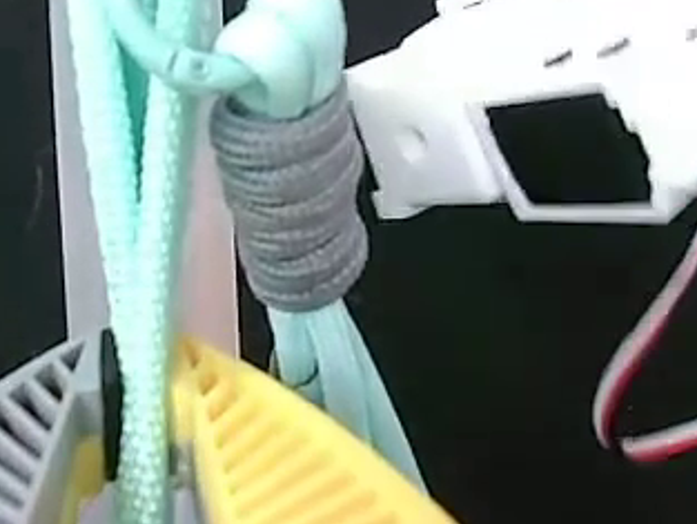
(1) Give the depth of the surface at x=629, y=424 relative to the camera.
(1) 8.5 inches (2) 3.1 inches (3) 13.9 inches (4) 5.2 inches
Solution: (3)
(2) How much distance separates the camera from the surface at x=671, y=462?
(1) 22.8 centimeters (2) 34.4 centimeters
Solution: (2)
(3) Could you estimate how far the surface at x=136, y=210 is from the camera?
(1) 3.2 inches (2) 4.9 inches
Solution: (2)
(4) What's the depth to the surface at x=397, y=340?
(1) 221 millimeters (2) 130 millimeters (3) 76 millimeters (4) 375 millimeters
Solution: (4)
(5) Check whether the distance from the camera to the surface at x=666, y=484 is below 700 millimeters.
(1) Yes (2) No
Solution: (1)
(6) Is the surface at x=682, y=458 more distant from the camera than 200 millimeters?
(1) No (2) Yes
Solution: (2)
